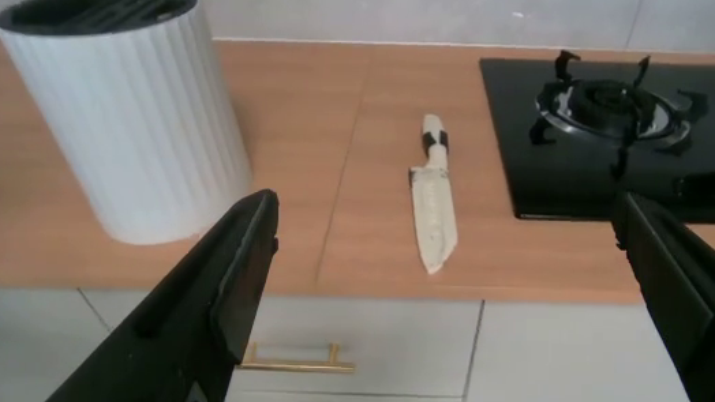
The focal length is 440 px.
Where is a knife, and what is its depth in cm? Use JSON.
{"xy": [434, 215], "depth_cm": 46.8}
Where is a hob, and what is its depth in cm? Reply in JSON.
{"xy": [636, 134], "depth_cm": 61.4}
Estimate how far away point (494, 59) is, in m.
0.813
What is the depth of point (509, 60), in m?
0.809
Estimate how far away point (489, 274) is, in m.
0.427
